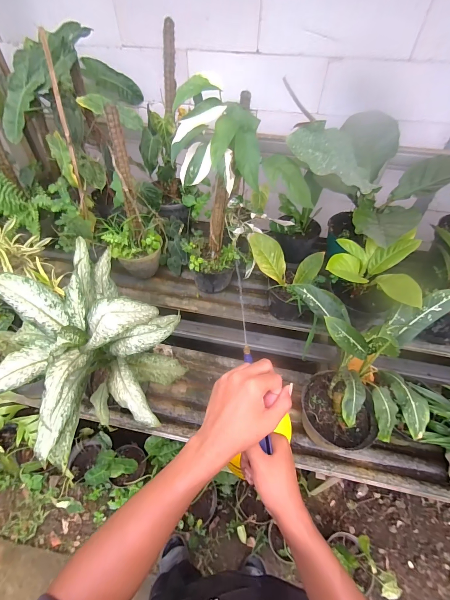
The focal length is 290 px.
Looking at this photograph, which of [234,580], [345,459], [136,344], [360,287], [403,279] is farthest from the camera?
[345,459]

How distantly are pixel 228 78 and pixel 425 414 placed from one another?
150.1cm

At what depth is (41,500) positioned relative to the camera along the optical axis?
123.8 cm

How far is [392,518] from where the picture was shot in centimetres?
124.7

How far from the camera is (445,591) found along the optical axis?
109.7 centimetres

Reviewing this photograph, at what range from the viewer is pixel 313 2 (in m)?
1.086

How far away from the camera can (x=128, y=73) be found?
135.2cm

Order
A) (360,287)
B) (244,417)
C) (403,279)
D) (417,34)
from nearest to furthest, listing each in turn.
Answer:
(244,417) → (403,279) → (360,287) → (417,34)

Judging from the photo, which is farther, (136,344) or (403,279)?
(403,279)

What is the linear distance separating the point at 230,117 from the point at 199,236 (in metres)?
0.377

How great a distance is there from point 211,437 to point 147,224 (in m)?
0.910

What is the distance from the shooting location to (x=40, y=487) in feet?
4.088

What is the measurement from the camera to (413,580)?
1.108 meters

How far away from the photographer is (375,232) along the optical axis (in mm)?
792

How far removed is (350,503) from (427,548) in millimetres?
309

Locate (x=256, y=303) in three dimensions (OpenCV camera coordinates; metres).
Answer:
(0.117, 0.012, 1.050)

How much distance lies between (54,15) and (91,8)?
0.187 meters

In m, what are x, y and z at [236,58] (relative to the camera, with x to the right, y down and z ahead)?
(0.051, -1.064, 1.258)

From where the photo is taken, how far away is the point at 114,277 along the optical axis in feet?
3.538

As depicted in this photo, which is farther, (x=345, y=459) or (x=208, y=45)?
(x=208, y=45)

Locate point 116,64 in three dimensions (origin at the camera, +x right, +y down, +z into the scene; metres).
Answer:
(-0.509, -1.107, 1.344)

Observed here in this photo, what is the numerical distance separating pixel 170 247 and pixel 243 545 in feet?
3.924
